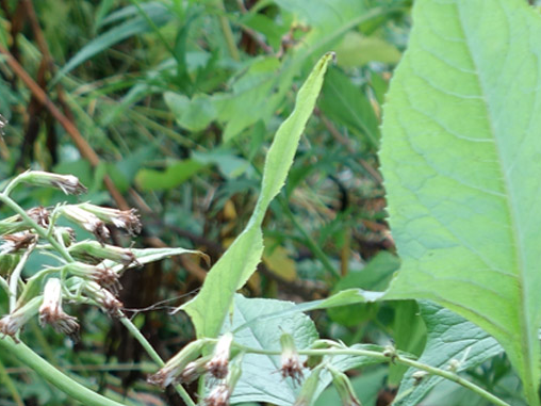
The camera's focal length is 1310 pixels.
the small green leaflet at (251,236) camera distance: 203 millimeters
